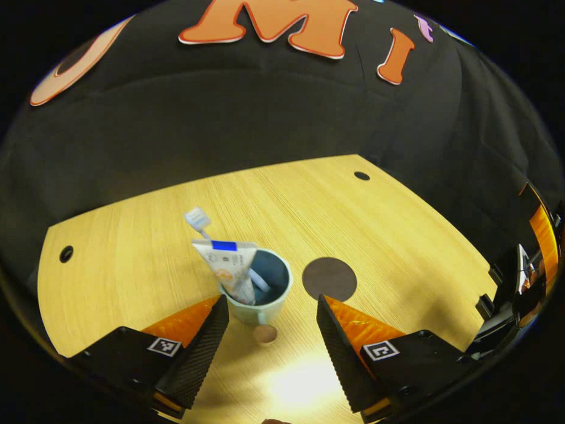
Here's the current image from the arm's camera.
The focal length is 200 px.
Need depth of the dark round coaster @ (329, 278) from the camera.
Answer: 0.318 m.
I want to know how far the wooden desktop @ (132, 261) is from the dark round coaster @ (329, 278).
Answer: 0.399 m.
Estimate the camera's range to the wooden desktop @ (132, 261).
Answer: 0.304 m.
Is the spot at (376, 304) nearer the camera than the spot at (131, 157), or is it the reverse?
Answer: The spot at (376, 304).
